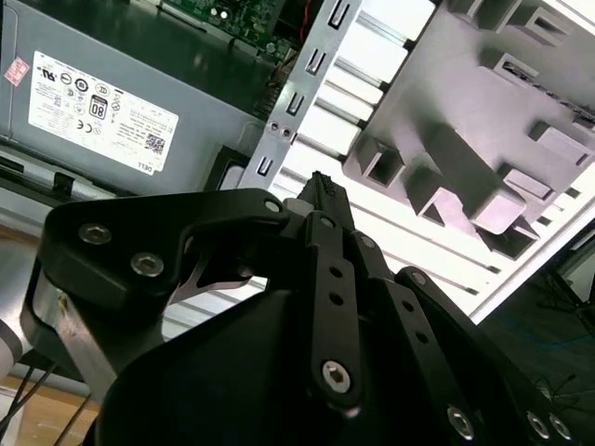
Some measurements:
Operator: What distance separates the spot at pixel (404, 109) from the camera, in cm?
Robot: Approx. 34.3 cm
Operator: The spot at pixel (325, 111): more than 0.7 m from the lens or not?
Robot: No
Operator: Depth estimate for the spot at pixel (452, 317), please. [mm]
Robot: Approx. 108 mm
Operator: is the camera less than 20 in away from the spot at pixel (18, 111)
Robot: Yes
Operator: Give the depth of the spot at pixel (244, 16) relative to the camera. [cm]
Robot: Approx. 30.0 cm
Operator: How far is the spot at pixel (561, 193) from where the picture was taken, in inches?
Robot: Approx. 15.3 in
